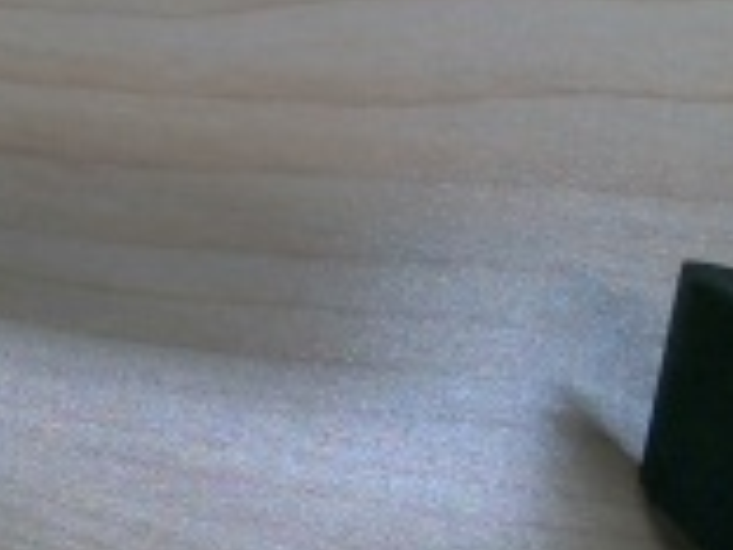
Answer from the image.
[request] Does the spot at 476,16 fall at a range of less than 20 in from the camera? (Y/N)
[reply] Y
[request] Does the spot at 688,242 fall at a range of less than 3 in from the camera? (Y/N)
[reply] N
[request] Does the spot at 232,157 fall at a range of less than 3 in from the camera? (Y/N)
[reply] N
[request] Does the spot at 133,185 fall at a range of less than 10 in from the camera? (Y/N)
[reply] Y
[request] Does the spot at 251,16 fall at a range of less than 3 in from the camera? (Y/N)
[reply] N
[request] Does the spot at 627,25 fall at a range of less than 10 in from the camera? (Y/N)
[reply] Y
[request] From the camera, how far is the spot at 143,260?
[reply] approximately 5.6 in
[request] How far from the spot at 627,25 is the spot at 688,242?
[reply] approximately 1.5 in
